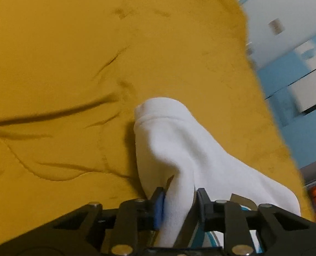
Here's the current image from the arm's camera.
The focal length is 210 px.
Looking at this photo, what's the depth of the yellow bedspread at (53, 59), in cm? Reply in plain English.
The yellow bedspread at (53, 59) has a depth from the camera of 16 centimetres.
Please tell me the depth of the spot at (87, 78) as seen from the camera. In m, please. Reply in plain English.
The camera is separated from the spot at (87, 78) by 0.18 metres.
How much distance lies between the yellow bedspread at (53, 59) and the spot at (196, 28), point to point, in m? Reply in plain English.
The distance of the yellow bedspread at (53, 59) from the spot at (196, 28) is about 0.49 metres.
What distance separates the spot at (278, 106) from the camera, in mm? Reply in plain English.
The camera is separated from the spot at (278, 106) by 1596 millimetres.
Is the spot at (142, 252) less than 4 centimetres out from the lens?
No
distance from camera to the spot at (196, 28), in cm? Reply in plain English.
From the viewpoint of this photo, the spot at (196, 28) is 54 centimetres away.
